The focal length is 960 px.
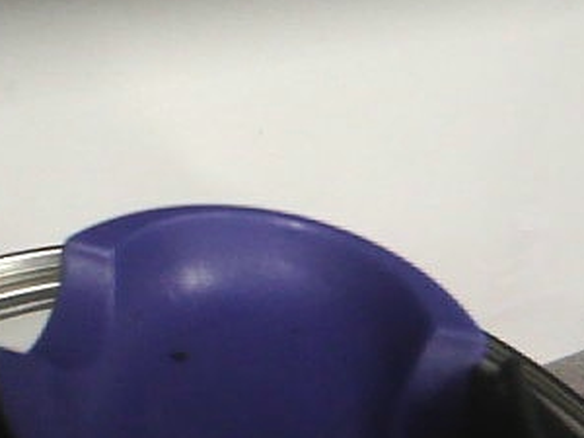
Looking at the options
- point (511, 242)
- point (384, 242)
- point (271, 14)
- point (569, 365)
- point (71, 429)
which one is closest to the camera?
point (71, 429)

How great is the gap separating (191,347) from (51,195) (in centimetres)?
25.7

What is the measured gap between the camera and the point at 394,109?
1.430 ft

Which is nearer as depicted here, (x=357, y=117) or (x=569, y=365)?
(x=357, y=117)

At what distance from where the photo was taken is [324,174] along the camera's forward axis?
0.43 m

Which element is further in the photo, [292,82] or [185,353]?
[292,82]

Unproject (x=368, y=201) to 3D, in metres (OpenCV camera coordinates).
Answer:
(0.036, -0.008, 0.453)

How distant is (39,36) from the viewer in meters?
0.33

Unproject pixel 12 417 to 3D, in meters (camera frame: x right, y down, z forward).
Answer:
(-0.027, 0.019, 0.093)

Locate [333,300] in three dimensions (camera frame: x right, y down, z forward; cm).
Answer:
(0.6, 1.1, 12.8)

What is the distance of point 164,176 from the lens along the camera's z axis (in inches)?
15.29

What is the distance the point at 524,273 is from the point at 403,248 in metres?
0.10

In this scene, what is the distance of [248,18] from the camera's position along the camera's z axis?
14.77 inches

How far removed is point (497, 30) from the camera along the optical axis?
0.45 metres

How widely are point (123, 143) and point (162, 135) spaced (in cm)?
1.7

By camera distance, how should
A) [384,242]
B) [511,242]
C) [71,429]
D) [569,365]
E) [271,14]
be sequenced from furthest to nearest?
[569,365], [511,242], [384,242], [271,14], [71,429]

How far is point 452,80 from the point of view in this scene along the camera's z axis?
17.58 inches

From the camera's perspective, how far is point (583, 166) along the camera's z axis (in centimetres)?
52.1

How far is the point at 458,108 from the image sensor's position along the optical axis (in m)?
0.46

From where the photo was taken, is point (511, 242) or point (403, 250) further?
point (511, 242)

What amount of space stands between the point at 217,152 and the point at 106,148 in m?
0.05

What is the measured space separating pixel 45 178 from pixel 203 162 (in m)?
0.07

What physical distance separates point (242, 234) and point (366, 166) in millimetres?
314
